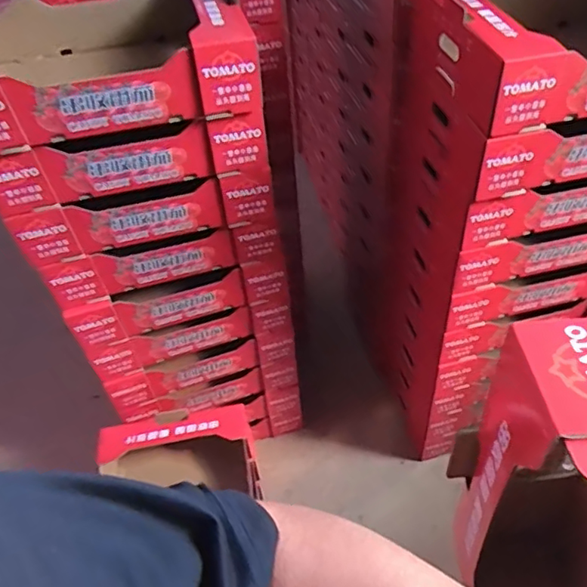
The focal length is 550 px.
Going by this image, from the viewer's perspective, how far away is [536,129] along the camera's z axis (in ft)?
2.338

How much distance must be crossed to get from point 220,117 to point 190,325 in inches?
17.41

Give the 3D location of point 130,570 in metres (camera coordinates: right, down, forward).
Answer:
(-0.061, 0.105, 0.211)

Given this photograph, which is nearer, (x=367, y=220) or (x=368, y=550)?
(x=368, y=550)

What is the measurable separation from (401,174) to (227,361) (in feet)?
1.739

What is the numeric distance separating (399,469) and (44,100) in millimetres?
1113

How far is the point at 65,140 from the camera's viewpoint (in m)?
0.765

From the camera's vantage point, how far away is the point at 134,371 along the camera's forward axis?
1.126 metres

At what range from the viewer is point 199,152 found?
831 millimetres

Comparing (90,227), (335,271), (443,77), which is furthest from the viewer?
(335,271)

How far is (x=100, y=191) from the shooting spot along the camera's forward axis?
0.839m

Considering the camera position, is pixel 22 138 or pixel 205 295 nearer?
pixel 22 138

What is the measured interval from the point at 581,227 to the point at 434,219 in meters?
0.242

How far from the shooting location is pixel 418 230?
106.5 cm

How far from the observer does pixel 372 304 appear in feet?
4.754

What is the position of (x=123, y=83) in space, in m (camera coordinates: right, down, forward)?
(-0.216, -0.269, 0.727)

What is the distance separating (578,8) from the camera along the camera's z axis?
899mm

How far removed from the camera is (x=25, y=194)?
0.802 metres

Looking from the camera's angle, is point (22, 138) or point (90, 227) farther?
point (90, 227)

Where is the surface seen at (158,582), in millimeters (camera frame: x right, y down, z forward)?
(-52, 113, 218)

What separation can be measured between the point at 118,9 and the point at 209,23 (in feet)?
0.805

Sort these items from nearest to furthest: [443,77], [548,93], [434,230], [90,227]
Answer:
[548,93] < [443,77] < [90,227] < [434,230]

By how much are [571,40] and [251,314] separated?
0.768 m
